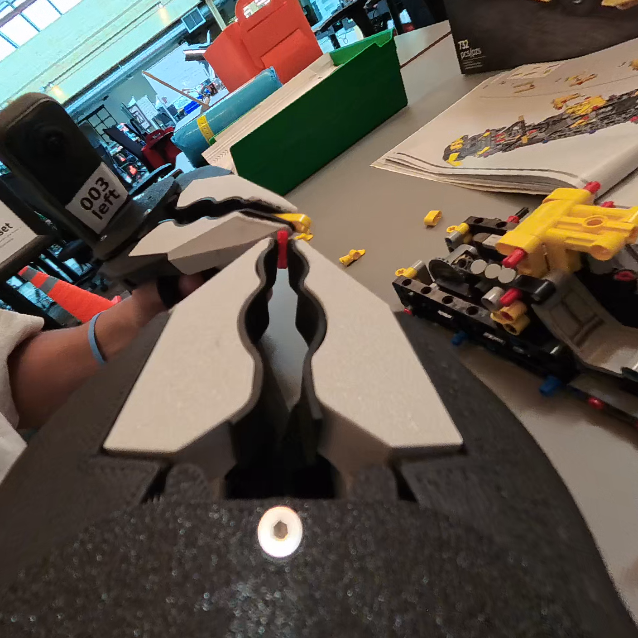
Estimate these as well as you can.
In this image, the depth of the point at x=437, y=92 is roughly 0.51 meters.
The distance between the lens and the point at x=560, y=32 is 0.37 meters.
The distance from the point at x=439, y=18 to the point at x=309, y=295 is 1.28 meters.
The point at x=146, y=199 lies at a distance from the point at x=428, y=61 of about 0.64 meters.
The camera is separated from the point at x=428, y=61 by 0.64 meters.
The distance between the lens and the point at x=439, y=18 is 0.99 meters.
